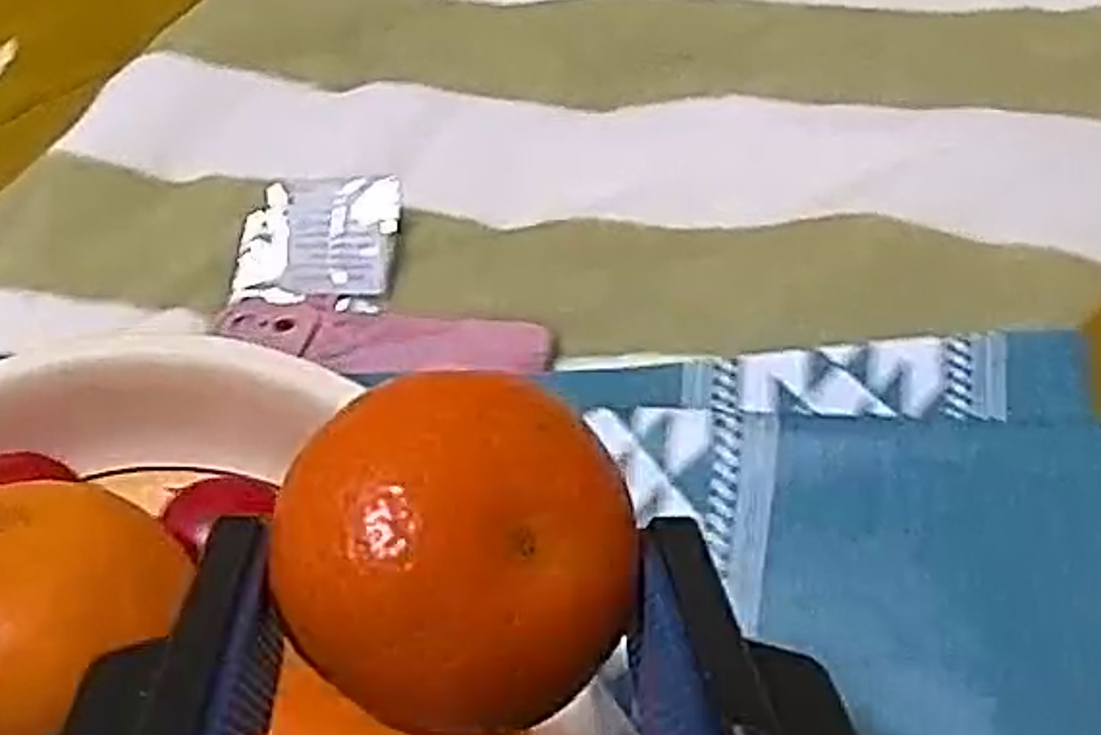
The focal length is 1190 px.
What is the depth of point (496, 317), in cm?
49.4
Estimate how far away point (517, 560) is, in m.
0.103
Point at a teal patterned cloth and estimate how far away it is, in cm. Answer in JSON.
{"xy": [909, 510], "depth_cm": 21.2}
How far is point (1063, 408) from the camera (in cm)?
21.7
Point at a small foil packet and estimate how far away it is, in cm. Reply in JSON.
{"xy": [321, 240], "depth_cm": 52.7}
